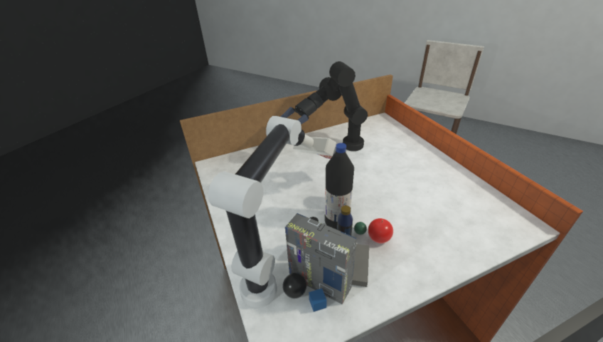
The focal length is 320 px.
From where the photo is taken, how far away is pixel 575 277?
5.810 feet

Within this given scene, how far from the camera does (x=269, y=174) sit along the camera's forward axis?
4.340 ft

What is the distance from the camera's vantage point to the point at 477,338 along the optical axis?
153.3 cm

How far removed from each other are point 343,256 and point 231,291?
124.2 centimetres

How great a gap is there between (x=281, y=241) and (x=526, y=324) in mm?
1408

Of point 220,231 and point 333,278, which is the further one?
point 220,231

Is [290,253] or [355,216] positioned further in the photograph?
[355,216]

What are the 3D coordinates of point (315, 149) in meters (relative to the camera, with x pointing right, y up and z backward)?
(0.047, 0.074, -1.080)

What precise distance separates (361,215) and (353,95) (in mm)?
491

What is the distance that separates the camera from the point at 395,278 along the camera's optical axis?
917 mm

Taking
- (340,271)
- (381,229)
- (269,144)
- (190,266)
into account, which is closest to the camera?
(340,271)

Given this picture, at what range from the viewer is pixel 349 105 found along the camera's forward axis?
4.312 feet

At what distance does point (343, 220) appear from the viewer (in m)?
0.97

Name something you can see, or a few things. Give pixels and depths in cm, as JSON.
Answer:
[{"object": "box", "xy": [321, 256], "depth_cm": 78.6}, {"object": "bottle", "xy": [338, 184], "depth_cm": 94.9}, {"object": "ball", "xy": [294, 286], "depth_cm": 84.0}]

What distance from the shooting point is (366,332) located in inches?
31.86

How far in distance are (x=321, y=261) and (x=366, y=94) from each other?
1.05 metres

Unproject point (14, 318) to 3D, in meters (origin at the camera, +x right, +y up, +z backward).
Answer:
(-1.541, -0.789, -1.695)

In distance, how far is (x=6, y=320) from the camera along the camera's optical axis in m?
1.68
